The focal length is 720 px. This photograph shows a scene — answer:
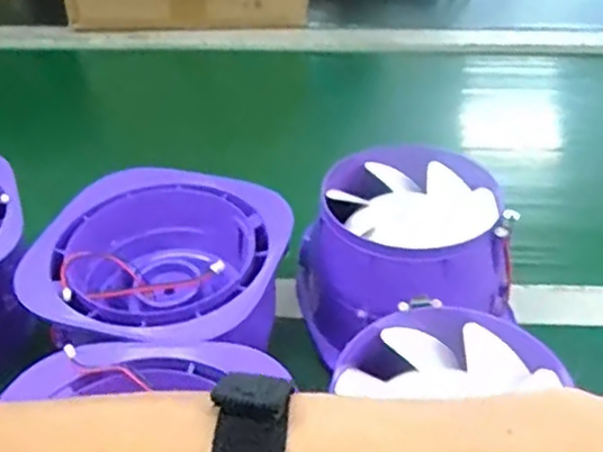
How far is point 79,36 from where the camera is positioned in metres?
0.869

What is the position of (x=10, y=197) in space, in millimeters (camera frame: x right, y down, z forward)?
(-180, -18, 450)

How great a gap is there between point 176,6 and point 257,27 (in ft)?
0.322

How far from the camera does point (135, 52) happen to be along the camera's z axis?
885 millimetres

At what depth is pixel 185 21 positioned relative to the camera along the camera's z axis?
2.757 feet

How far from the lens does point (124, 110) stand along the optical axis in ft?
3.130

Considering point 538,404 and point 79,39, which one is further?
point 79,39

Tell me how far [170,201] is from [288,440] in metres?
0.276

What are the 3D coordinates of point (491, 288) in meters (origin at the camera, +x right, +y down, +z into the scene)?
(0.115, 0.038, 0.438)

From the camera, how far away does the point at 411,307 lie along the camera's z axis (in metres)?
0.372

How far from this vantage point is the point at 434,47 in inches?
33.51

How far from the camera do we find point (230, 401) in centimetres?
21.3

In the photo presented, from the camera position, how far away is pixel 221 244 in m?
0.447

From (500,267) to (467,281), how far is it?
2.5 centimetres

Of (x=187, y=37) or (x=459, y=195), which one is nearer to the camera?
(x=459, y=195)

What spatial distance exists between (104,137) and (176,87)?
16.0 centimetres

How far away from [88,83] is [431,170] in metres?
0.587

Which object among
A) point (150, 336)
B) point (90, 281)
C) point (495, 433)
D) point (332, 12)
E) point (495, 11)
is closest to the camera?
point (495, 433)

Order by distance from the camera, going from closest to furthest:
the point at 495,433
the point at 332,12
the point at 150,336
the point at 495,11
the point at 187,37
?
the point at 495,433 < the point at 150,336 < the point at 187,37 < the point at 495,11 < the point at 332,12

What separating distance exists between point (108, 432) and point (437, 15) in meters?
0.855

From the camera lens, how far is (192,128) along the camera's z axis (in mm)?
958

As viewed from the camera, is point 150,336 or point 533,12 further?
point 533,12

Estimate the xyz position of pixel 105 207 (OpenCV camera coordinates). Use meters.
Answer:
(-0.120, -0.011, 0.444)
